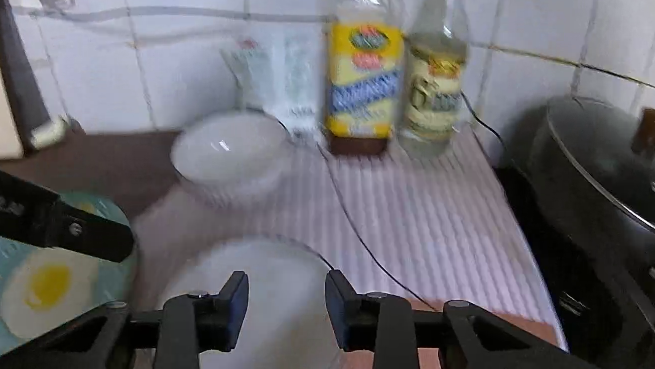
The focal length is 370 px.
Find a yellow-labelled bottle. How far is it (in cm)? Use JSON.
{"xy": [440, 30], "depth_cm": 34.4}
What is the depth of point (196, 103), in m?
0.491
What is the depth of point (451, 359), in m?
0.074
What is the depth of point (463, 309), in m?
0.085
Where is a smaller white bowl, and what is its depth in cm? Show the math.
Pixel: (231, 159)
Edge pixels: (172, 163), (290, 154)
Apparent size = sqrt((290 - 172)**2 + (163 - 154)**2) = 118 px
Physical size ~ 11.9 cm
Depth = focal length * physical size / apparent size = 370 * 11.9 / 118 = 37.3 cm
